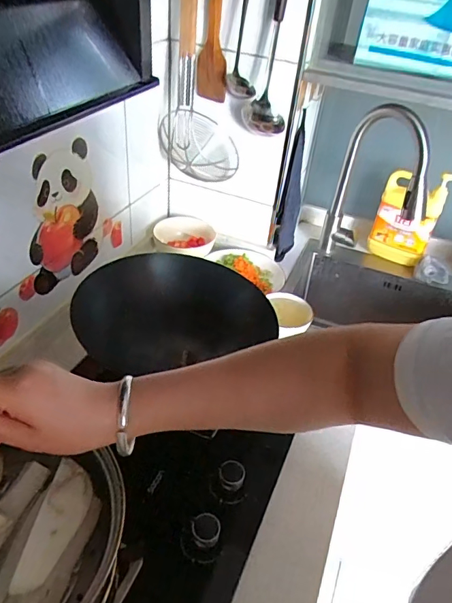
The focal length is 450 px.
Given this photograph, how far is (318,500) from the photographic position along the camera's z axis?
0.70 m

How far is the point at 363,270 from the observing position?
129.2 centimetres

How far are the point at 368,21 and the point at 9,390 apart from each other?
3.150ft

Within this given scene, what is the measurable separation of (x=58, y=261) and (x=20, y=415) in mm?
592

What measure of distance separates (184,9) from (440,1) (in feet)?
1.66

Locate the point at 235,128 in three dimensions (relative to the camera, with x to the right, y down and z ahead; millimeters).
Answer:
(21, -392, 1036)

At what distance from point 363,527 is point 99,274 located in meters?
1.02

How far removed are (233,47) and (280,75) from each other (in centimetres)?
11.4

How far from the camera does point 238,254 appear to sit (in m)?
1.20

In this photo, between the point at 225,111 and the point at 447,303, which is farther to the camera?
the point at 447,303

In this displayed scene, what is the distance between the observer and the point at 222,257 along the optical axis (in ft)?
3.90

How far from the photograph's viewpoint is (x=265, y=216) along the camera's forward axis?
1.19 meters

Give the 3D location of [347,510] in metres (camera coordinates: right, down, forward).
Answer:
(0.372, 0.642, 1.360)

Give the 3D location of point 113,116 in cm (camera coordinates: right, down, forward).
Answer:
(-24.5, -40.3, 99.6)

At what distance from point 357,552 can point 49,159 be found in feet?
4.15

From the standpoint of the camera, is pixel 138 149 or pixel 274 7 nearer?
pixel 274 7

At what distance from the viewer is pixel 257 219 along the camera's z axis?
1202 mm

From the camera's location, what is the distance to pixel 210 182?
113.7 centimetres

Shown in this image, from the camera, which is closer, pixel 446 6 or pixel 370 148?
pixel 446 6

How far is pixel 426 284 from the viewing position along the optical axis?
49.42 inches

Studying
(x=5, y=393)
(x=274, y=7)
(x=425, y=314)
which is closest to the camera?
(x=5, y=393)

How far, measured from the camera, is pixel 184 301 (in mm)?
795

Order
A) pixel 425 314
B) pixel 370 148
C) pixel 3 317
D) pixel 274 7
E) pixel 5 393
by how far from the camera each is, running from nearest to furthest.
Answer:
pixel 5 393
pixel 3 317
pixel 274 7
pixel 370 148
pixel 425 314
